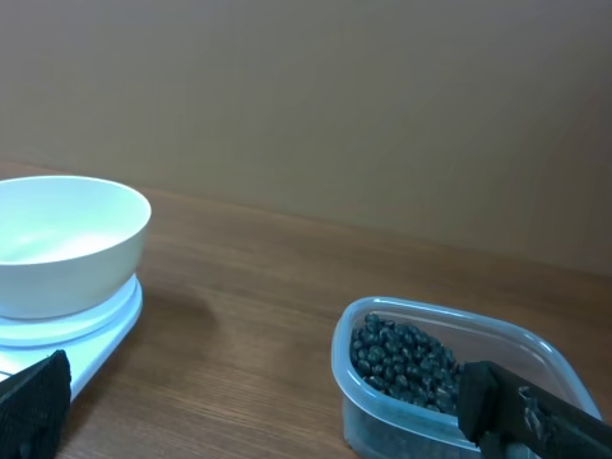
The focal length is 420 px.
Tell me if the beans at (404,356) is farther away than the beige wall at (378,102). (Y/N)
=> N
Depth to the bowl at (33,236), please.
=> Close to 14.8 inches.
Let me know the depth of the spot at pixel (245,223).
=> About 23.2 inches from the camera.
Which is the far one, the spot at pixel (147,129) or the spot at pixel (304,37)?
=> The farther one is the spot at pixel (147,129).
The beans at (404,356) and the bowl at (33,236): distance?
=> approx 13.8 inches
